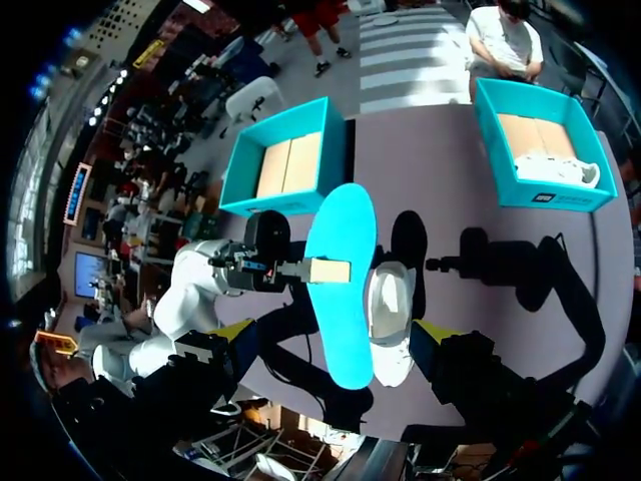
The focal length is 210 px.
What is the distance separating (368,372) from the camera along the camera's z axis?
0.216 meters

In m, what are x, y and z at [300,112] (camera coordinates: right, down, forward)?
(-0.101, -0.400, 0.536)

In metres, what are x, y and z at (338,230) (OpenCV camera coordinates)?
(0.004, -0.018, 0.247)

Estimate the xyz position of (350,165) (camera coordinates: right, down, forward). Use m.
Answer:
(0.044, -0.230, 0.572)

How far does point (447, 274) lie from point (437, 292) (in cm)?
4.6

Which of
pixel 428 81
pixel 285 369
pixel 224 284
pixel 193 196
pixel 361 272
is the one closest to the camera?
pixel 361 272

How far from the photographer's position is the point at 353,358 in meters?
0.221

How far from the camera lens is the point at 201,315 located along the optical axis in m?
0.296

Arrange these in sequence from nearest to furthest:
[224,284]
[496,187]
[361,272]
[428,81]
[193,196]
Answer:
[361,272], [224,284], [496,187], [428,81], [193,196]

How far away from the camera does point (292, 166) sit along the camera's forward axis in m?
0.660

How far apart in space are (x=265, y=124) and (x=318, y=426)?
197.8 centimetres

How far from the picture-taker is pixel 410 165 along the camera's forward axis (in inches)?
19.53

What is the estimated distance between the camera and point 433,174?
466mm

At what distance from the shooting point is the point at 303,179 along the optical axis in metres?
0.630

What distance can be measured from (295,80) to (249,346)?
2.832 meters

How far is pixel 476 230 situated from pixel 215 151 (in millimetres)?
3149

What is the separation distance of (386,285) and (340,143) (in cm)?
40.2

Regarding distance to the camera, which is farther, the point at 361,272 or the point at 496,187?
the point at 496,187

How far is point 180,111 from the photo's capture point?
2.190m

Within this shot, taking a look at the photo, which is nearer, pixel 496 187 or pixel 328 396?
pixel 496 187

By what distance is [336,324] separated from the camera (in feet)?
0.749

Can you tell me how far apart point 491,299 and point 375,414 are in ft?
1.360

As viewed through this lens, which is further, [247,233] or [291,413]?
[291,413]
